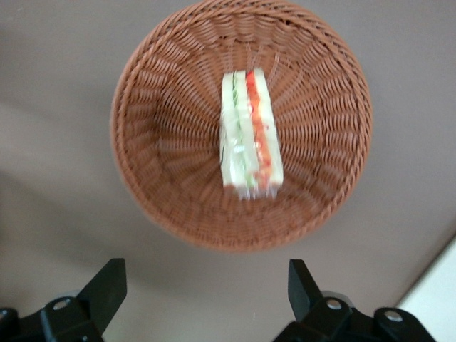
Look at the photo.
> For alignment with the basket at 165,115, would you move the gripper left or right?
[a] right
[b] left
b
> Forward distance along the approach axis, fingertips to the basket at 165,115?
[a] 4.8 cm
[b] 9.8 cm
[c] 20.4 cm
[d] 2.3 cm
c
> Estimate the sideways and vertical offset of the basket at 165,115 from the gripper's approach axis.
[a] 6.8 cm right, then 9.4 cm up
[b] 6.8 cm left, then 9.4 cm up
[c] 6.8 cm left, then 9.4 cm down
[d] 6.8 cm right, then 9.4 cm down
b
